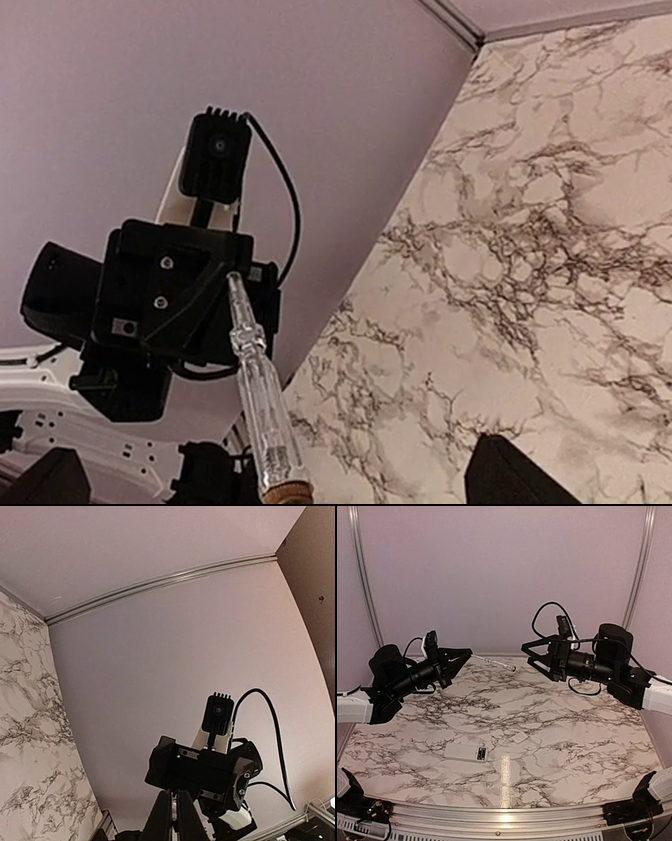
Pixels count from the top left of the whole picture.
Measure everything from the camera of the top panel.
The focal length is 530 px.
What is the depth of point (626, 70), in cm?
47.8
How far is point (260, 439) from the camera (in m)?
0.139
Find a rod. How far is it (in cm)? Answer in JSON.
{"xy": [266, 417], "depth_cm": 14.5}
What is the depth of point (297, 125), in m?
0.785
